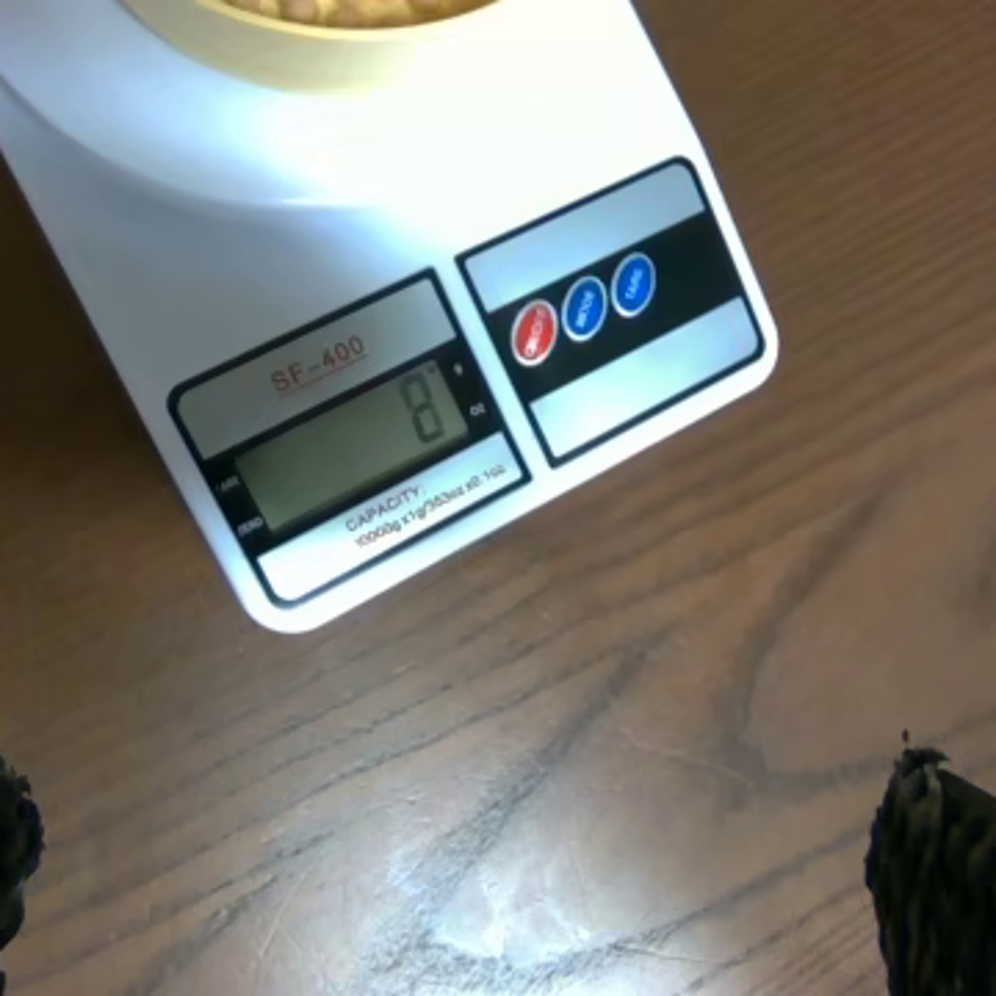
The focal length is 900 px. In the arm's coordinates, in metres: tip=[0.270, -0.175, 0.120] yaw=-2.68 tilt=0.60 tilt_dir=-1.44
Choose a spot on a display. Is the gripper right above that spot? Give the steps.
Display: at (338, 455)
Spot straight below the gripper: (346, 691)
Error right in the picture ≈ -0.005 m
Error up in the picture ≈ 0.055 m
Picture right, in the arm's axes = (cos(yaw), sin(yaw)) = (cos(-2.68), sin(-2.68)) = (-0.895, -0.445)
Picture up, in the arm's axes = (-sin(yaw), cos(yaw)) = (0.445, -0.895)
Move = error right × picture right + error up × picture up = -0.005 × (-0.895, -0.445) + 0.055 × (0.445, -0.895) = (0.029, -0.047) m
Target = tip + move = (0.270, -0.175) + (0.029, -0.047) = (0.299, -0.222) m
Distance to move = √(0.029² + (-0.047)²) = 0.055 m
Lined up (within 0.02 m)? 0.055 ≥ 0.02, so no
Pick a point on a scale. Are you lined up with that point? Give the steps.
Scale: at (388, 225)
Spot straight below the gripper: (346, 691)
Error right in the picture ≈ 0.004 m
Error up in the picture ≈ 0.107 m
Picture right, in the arm's axes = (cos(yaw), sin(yaw)) = (cos(-2.68), sin(-2.68)) = (-0.895, -0.445)
Picture up, in the arm's axes = (-sin(yaw), cos(yaw)) = (0.445, -0.895)
Move = error right × picture right + error up × picture up = 0.004 × (-0.895, -0.445) + 0.107 × (0.445, -0.895) = (0.044, -0.098) m
Target = tip + move = (0.270, -0.175) + (0.044, -0.098) = (0.314, -0.273) m
Distance to move = √(0.044² + (-0.098)²) = 0.107 m
Lined up (within 0.02 m)? 0.107 ≥ 0.02, so no
